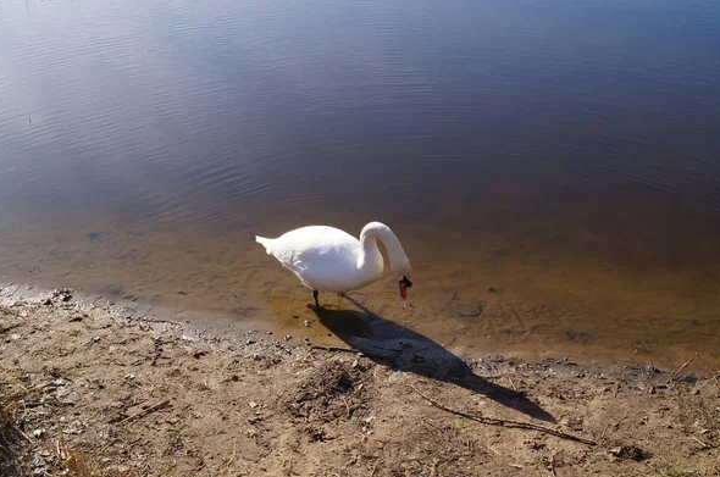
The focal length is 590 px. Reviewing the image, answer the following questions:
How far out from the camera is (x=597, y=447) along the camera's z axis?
14.8 ft

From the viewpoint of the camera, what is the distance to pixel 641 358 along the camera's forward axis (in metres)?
6.08

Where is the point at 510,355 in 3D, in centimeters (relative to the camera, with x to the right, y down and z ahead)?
(155, 121, 612)

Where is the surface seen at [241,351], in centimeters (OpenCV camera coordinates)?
(-124, 119, 619)

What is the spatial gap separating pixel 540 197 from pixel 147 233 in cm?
611

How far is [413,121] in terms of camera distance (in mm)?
11666

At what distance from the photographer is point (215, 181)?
10170mm

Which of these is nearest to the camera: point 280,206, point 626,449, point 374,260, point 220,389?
point 626,449

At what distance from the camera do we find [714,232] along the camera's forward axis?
8.50 m

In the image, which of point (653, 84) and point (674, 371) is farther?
point (653, 84)

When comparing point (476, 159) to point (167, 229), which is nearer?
point (167, 229)

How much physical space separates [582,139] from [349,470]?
8.54 metres

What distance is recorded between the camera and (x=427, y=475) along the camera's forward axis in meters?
4.17

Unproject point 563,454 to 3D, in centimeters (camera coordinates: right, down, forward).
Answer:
(151, 160, 440)

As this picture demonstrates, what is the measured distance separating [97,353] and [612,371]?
16.5 feet

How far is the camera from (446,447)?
175 inches

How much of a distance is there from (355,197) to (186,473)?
6110 millimetres

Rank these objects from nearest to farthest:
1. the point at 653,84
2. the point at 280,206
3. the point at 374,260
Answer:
the point at 374,260, the point at 280,206, the point at 653,84

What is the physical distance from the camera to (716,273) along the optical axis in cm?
764

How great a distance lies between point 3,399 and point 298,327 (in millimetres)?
3031

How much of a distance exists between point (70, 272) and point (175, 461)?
4425 mm

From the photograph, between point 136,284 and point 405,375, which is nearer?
point 405,375

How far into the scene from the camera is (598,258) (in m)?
8.04
